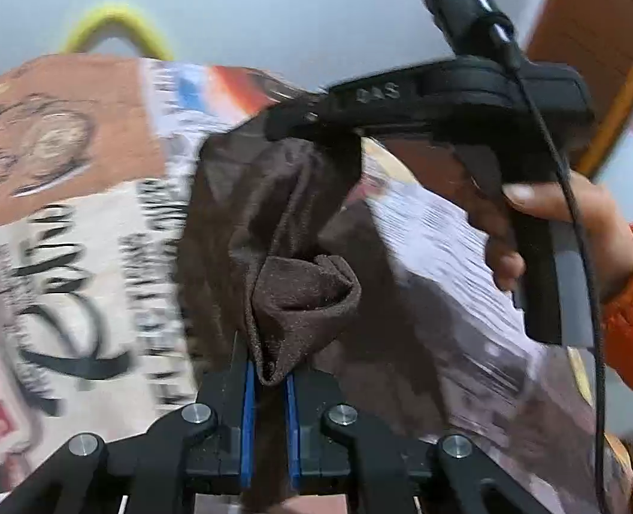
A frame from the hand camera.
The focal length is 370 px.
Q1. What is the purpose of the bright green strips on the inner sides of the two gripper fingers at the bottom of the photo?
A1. The strips on the inner sides of those fingers are blue, not green, and their purpose cannot be determined from the photo.

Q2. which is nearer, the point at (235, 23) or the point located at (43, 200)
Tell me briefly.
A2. The point located at (43, 200), it seems.

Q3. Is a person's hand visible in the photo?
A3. Yes, on the right side.

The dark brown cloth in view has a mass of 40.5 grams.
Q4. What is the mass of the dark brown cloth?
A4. The mass of the dark brown cloth is 40.5 grams.

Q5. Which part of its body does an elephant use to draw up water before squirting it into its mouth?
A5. An elephant uses its trunk to draw up water.

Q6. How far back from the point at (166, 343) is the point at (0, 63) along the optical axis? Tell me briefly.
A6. 60.1 cm more distance.

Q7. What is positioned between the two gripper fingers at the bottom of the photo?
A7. A piece of dark brown fabric.

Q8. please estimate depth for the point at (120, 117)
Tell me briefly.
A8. Approximately 47.0 cm.

